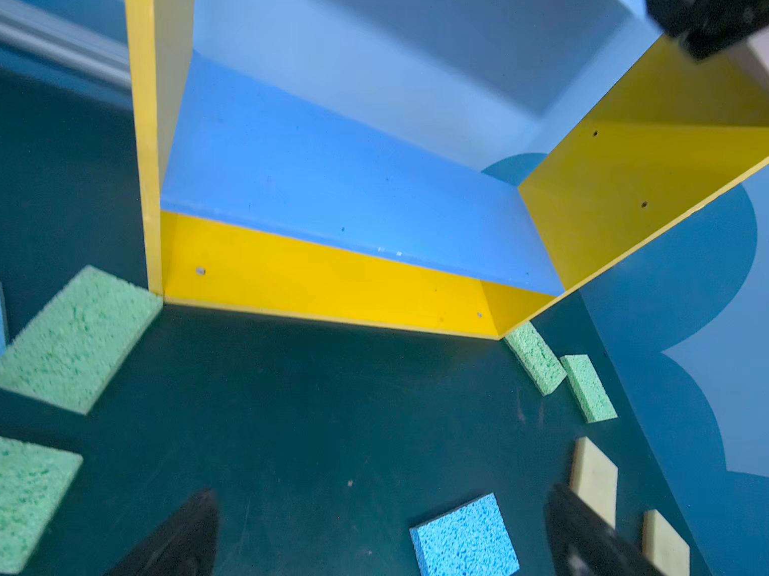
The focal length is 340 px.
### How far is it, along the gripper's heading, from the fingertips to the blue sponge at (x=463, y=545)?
15.5 cm.

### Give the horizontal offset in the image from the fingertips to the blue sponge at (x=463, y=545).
Right 9.4 cm.

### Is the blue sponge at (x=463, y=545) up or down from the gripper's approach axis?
Down.

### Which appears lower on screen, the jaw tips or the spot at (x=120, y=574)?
The spot at (x=120, y=574).

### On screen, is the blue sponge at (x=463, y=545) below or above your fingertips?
Below.

